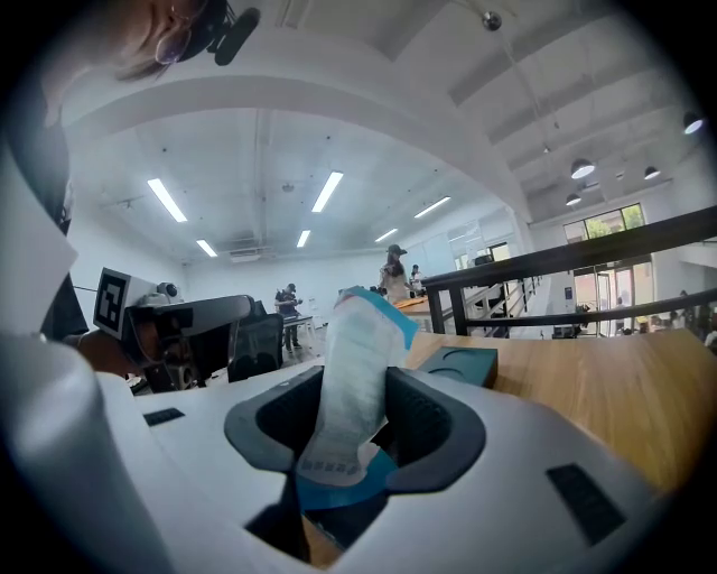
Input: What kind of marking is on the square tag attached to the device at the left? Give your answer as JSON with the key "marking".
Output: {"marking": "black-and-white blocky fiducial pattern"}
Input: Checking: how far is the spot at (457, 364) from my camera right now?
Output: 0.32m
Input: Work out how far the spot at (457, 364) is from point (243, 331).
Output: 1.36m
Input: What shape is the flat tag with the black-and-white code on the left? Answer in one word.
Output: Square
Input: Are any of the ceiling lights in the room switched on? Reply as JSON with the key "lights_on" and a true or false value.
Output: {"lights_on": true}
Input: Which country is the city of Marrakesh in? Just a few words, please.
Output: Morocco
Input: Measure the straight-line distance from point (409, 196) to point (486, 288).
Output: 4.58m
